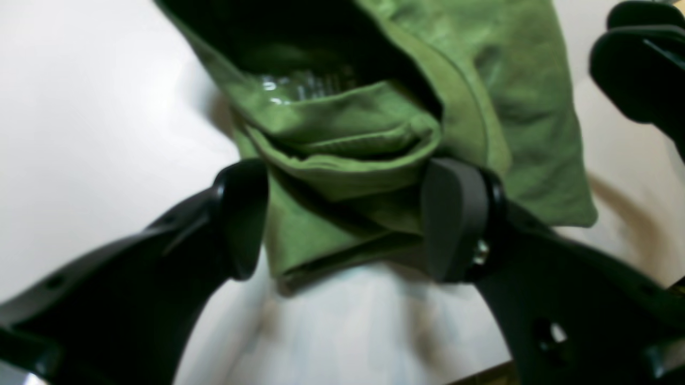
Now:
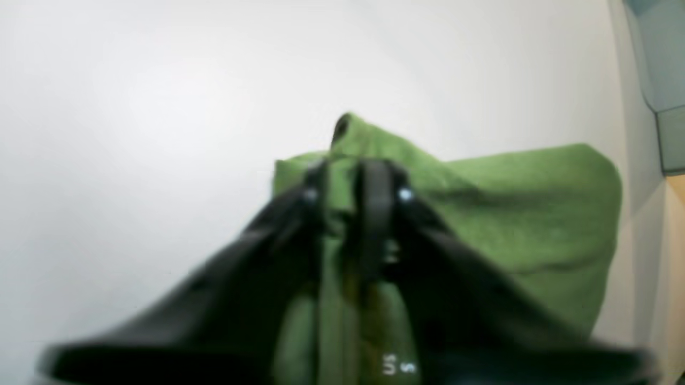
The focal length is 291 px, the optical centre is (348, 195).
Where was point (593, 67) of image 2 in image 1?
out of view
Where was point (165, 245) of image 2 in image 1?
[164, 36]
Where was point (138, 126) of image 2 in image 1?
out of view
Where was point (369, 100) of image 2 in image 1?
out of view
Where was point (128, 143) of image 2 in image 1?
out of view
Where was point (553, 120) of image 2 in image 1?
out of view
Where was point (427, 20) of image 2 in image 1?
out of view
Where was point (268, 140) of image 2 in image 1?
out of view
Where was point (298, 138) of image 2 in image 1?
out of view
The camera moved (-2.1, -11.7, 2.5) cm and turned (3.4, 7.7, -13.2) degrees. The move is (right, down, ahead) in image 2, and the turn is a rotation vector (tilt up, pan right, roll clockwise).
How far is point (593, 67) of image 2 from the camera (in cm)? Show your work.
In image 1: out of view, so can't triangulate
Depth ≈ 34.0 cm
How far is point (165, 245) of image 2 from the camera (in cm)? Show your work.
In image 1: (164, 36)
Lens distortion: small
Corrected for the turn = (164, 36) rotated by (-3.4, -7.7, 13.2) degrees = (156, 1)
Shift in y = 1 - 245 = -244 px
Pixels from centre = 1 - 195 = -194 px
Depth = (focal length · move down - pixels from centre · move ahead) / shift = (291 · (-11.7) - (-194) · 2.5) / (-244) = (-3404.7 - (-485)) / (-244) = -2919.7 / (-244) = 12.0 cm
